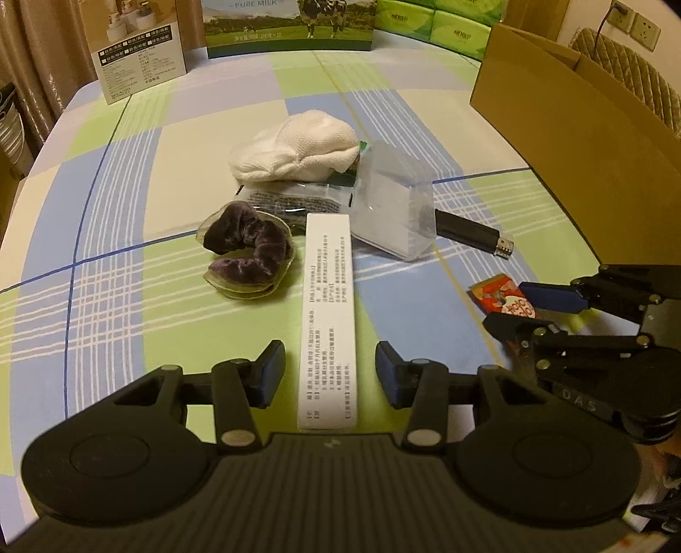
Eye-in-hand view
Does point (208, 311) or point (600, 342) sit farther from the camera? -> Point (208, 311)
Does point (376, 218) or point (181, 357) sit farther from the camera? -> Point (376, 218)
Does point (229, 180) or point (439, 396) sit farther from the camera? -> Point (229, 180)
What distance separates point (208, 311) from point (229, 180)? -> 12.4 centimetres
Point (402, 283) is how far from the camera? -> 21.7 centimetres
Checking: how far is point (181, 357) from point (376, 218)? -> 16.8 centimetres
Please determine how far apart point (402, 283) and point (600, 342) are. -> 13.7 centimetres
